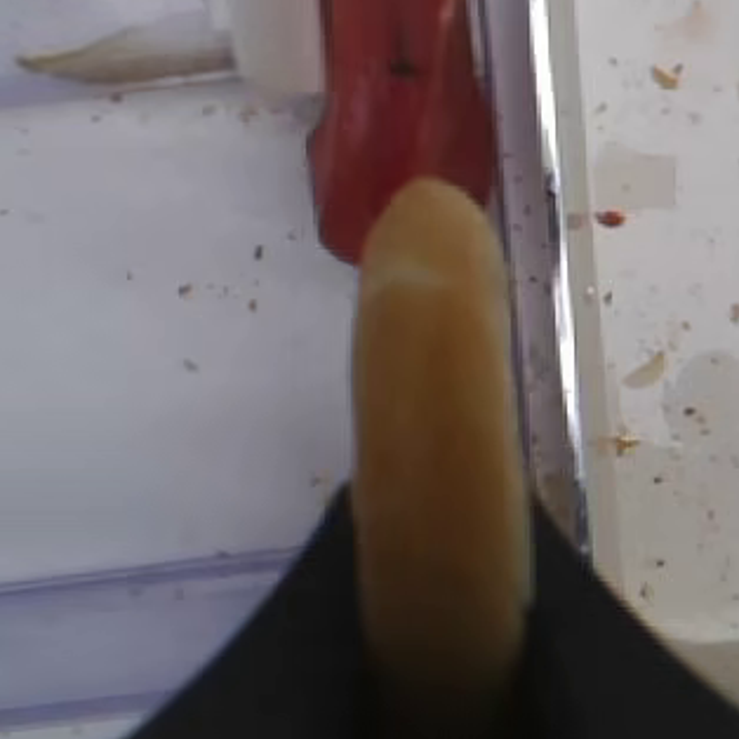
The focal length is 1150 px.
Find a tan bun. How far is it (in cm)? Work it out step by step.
Position in the image: (441, 485)
Opposite edges: (357, 454), (517, 444)
Apparent span = sqrt((517 - 357)^2 + (454 - 444)^2) = 160 px
Real span: about 1.2 cm
Distance from the camera = focal length * real span / apparent span = 1150 * 1.2 / 160 = 8.6 cm
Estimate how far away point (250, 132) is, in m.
0.23
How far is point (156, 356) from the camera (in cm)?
24.6
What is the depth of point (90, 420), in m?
0.25
